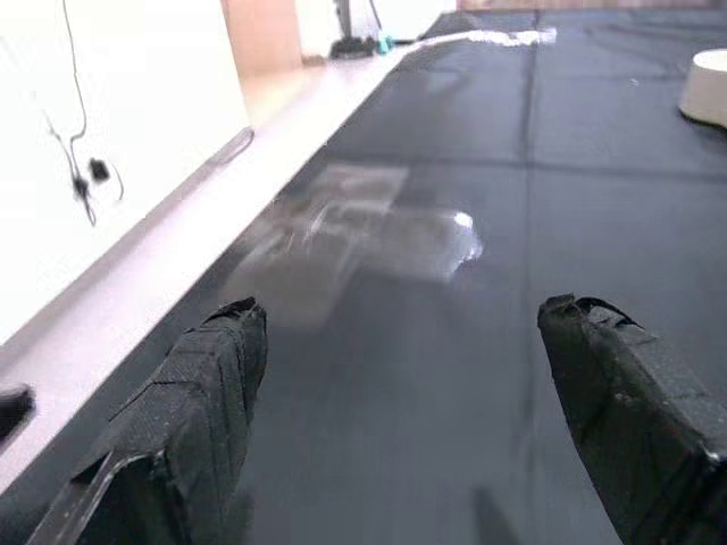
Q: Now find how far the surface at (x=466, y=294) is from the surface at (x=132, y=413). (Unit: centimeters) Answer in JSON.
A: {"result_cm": 17.6}
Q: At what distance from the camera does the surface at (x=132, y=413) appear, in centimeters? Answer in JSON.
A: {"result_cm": 6.3}
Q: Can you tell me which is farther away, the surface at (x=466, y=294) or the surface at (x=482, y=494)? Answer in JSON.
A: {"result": "surface at (x=466, y=294)"}
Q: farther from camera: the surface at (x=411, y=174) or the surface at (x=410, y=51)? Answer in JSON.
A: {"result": "surface at (x=410, y=51)"}
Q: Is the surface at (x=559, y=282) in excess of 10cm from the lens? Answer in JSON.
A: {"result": true}
